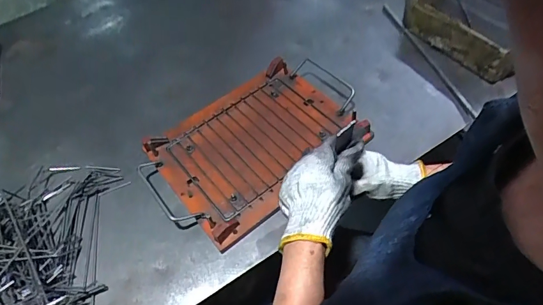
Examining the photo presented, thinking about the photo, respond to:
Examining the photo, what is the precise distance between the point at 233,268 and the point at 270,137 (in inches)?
8.97

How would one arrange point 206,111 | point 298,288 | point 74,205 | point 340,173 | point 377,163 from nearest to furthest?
point 298,288 → point 340,173 → point 377,163 → point 74,205 → point 206,111

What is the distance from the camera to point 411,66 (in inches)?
29.44

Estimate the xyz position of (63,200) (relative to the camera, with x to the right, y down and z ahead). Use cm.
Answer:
(-33.3, 7.6, 63.5)

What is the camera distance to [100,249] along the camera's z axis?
58.1cm

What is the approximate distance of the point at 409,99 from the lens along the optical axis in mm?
676

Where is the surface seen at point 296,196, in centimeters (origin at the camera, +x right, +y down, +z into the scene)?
(2.7, 4.8, 43.7)

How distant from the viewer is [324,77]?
73.9 cm

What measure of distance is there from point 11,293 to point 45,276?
0.041 metres

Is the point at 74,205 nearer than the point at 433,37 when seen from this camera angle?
Yes

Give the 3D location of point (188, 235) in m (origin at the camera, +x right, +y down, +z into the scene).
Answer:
(-0.122, 0.122, 0.583)

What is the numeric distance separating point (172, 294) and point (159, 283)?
25mm

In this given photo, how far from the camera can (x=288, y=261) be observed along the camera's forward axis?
39.2cm

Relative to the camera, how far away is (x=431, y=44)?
736 millimetres

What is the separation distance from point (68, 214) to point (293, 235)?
40.3 centimetres

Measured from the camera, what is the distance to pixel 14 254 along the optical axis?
538mm

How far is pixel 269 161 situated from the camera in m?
0.640

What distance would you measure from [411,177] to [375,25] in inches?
15.22

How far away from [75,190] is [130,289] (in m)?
0.202

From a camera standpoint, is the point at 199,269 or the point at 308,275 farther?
the point at 199,269

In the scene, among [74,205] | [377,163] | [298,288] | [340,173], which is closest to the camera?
[298,288]

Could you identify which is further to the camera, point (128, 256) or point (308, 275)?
point (128, 256)

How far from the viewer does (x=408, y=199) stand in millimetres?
382
